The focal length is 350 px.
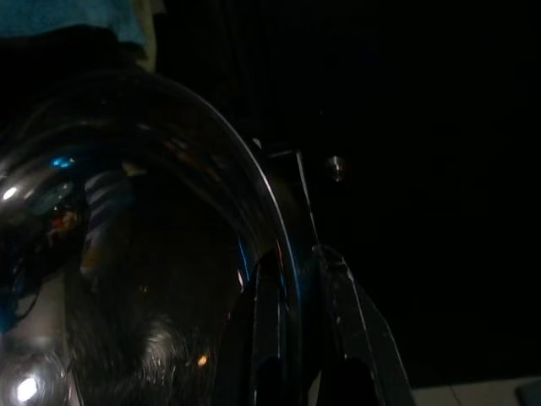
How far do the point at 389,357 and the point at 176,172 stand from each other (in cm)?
10.3

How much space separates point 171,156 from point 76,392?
108 mm

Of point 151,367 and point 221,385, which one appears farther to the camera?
point 151,367

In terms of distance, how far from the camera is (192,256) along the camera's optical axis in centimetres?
13.6

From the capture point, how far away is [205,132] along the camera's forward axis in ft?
0.364

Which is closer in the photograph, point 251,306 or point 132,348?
point 251,306

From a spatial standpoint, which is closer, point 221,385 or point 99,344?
point 221,385

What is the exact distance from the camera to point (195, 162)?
128 mm

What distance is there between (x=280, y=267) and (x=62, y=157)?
128 mm

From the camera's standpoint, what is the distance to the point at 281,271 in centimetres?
8.8

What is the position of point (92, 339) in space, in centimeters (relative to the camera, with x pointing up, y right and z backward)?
(-6.0, -7.8, -14.7)

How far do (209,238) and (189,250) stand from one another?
0.033 feet

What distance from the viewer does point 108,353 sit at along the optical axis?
0.143 meters

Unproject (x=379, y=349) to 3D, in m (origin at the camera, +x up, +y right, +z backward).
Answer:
(-0.031, 0.022, -0.070)

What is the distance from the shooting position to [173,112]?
4.61 inches

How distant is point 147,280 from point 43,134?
0.082 meters

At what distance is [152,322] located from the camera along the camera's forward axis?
13.8 cm

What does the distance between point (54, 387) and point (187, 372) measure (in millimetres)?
66

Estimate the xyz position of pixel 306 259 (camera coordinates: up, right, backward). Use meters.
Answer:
(-0.016, 0.009, -0.091)

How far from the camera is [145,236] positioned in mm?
145

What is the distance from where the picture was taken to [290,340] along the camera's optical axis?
81 mm
